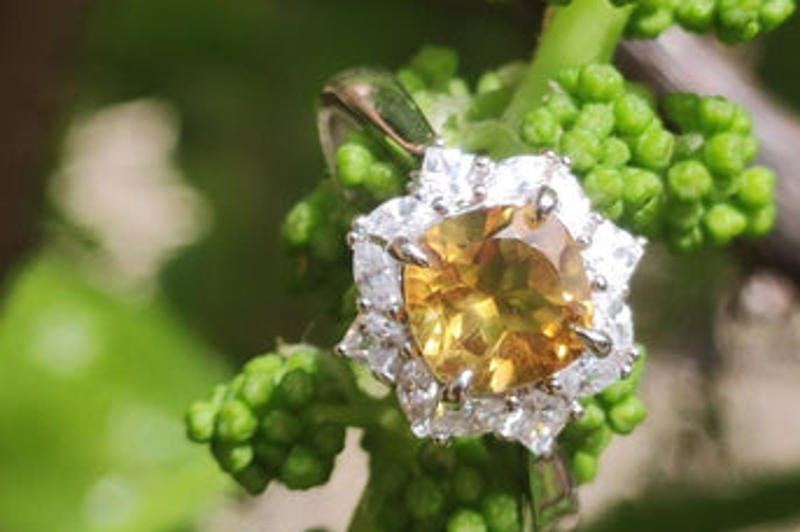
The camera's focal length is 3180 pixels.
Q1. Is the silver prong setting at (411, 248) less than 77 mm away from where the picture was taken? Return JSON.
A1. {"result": false}

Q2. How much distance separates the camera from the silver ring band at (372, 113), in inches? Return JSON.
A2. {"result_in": 6}

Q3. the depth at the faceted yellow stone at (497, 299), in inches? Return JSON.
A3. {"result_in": 6}

